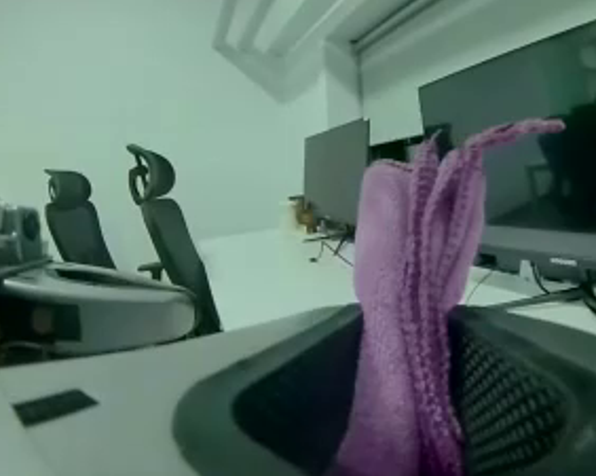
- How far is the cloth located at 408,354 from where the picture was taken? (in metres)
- approximately 0.097 metres
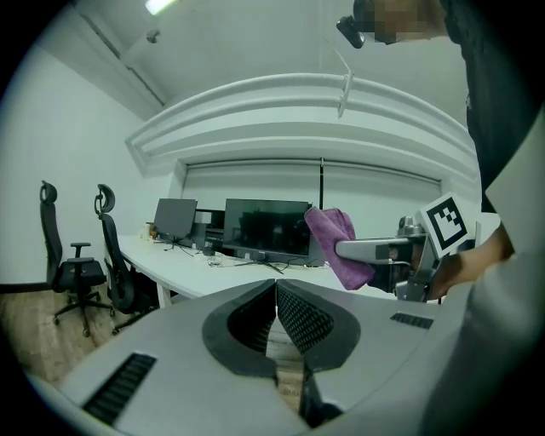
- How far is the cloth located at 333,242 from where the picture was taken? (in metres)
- approximately 0.184 metres
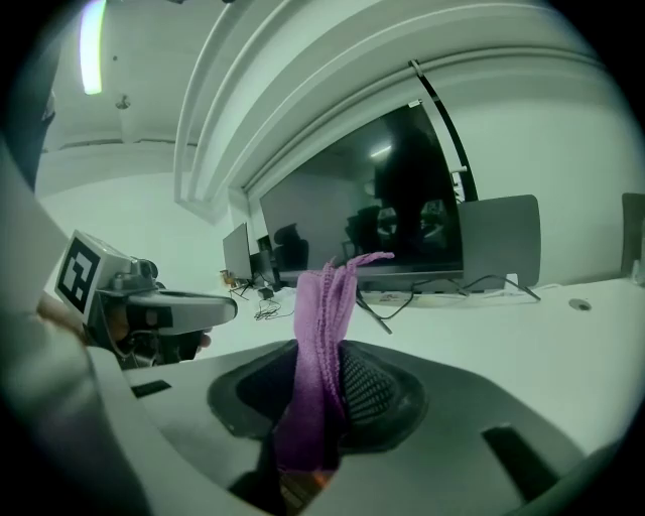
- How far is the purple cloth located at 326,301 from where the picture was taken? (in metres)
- approximately 0.097 metres
